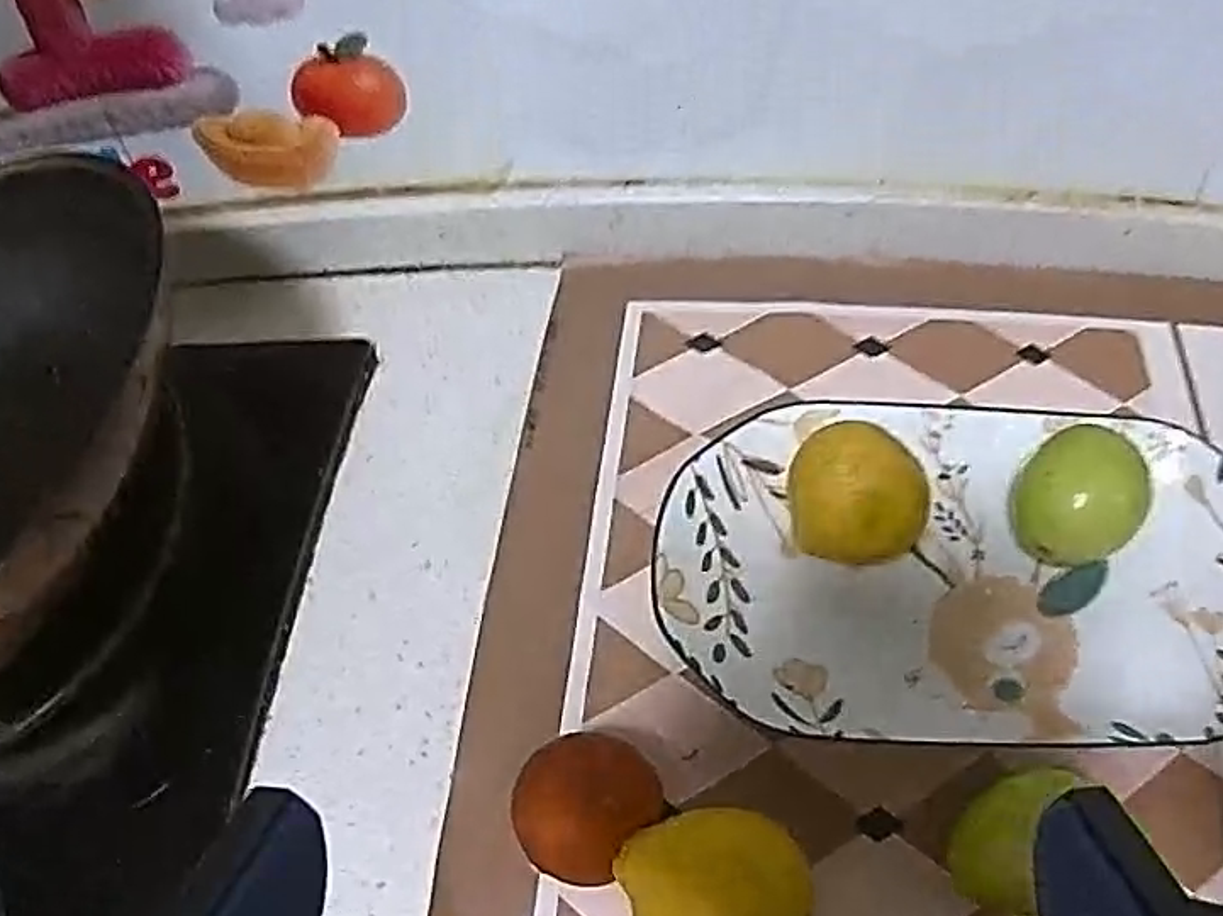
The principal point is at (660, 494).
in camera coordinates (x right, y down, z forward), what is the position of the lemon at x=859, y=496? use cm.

(7.0, -0.5, 39.3)

